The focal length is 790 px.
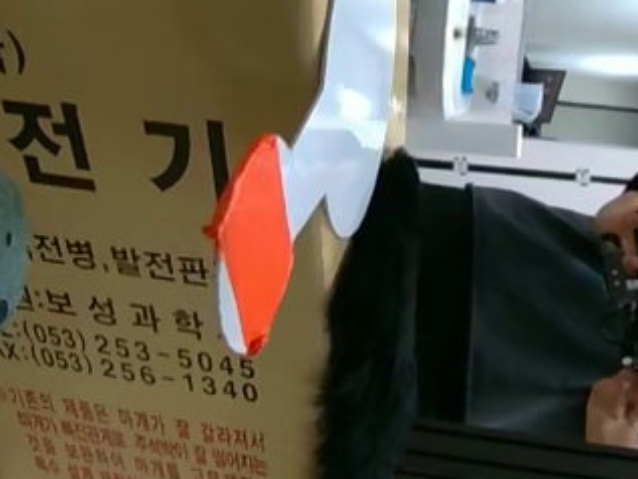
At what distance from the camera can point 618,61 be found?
8.713ft

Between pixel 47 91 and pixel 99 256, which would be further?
pixel 99 256

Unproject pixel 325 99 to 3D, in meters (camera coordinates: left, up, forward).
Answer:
(-0.001, 0.024, 0.136)

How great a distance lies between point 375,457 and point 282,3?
0.382 ft

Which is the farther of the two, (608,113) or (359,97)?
(608,113)

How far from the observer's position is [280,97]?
13.7cm

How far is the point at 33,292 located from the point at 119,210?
3.9 cm

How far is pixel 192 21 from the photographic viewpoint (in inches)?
5.18

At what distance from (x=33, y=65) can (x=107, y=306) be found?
5.9cm

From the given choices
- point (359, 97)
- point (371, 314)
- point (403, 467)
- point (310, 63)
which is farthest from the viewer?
point (403, 467)

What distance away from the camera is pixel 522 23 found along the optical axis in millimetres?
2542

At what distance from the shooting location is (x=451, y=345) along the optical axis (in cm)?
101.1

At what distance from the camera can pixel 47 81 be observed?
148 millimetres

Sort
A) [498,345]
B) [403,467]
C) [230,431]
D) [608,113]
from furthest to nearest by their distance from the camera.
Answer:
[608,113]
[498,345]
[403,467]
[230,431]

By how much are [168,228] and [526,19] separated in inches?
106.57

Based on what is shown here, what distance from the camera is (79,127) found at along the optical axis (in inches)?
6.01

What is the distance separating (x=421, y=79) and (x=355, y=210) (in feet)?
7.227

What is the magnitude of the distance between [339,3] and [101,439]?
0.138 meters

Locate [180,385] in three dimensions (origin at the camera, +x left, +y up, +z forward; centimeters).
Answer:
(3.2, -3.4, 19.4)

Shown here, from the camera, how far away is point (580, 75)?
2698 millimetres

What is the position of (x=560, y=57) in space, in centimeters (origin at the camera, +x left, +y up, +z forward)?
(-85.5, 64.6, 268.6)

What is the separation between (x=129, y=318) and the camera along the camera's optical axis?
0.184m

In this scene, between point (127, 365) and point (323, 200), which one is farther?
point (127, 365)
